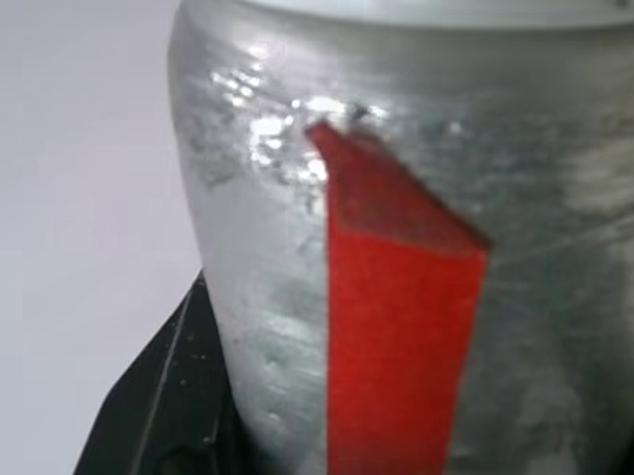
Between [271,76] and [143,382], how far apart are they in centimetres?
3.4

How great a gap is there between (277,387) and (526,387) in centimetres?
2.2

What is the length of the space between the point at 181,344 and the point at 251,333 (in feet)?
0.053

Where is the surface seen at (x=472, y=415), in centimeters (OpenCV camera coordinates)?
(1.3, 1.5, 5.5)

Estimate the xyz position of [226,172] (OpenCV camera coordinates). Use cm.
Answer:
(-0.8, -0.6, 5.6)

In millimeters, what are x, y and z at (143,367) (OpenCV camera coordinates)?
(-18, 14, 69)

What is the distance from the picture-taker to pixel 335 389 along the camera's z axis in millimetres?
56

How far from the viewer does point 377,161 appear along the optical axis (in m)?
0.053

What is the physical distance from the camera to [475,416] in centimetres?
5.5

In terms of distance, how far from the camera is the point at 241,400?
0.064 meters

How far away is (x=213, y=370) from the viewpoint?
2.65 inches

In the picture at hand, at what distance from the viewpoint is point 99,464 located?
61 millimetres

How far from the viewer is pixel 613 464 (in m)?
0.065

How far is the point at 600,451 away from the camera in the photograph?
6.2 centimetres

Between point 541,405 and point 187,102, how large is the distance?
0.136 feet

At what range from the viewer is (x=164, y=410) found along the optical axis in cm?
6.4
